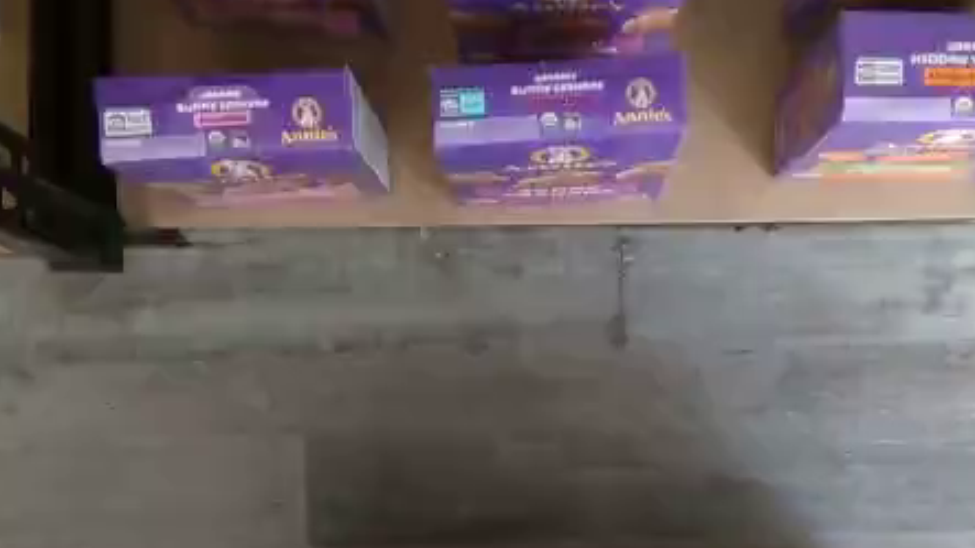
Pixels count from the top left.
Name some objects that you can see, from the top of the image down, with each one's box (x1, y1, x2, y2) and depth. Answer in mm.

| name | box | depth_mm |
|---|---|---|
| purple snack box | [431, 53, 687, 205] | 717 |
| purple snack box | [95, 68, 390, 207] | 722 |

